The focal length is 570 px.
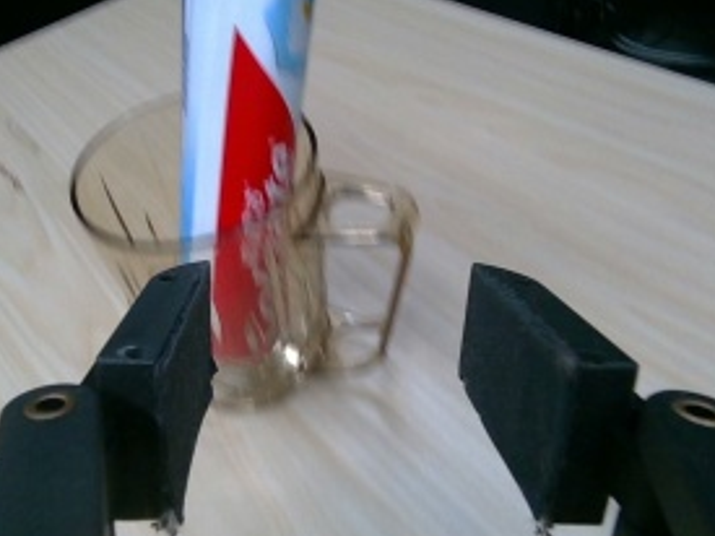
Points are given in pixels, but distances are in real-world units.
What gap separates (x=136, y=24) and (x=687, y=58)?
4.870 ft

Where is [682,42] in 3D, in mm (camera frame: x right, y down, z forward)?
(821, -576, 1552)

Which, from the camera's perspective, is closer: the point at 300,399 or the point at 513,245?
the point at 300,399

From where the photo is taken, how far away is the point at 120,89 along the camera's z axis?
38.5cm

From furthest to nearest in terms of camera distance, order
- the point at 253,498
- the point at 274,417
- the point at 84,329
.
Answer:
the point at 84,329 → the point at 274,417 → the point at 253,498

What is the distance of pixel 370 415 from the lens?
0.224 meters

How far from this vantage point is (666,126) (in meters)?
0.331

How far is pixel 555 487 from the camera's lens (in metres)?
0.077

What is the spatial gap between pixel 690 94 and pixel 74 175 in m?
0.339

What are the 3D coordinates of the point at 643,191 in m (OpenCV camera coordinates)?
(0.140, -0.038, 0.299)

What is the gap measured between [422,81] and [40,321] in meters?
0.269

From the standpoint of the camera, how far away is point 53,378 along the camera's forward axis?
236mm

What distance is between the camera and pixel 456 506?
0.202 metres

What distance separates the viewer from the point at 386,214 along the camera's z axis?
29.3 centimetres

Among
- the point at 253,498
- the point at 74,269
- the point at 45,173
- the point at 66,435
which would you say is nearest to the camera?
the point at 66,435

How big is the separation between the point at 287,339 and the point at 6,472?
144 mm

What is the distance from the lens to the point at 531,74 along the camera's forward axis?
37.1 cm

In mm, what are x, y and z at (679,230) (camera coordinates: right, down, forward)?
(147, -18, 282)

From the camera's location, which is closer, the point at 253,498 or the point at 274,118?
the point at 274,118

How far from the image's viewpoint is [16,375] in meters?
0.236

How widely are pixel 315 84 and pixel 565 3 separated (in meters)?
1.197

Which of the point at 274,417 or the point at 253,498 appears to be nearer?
the point at 253,498

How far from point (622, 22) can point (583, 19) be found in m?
0.174
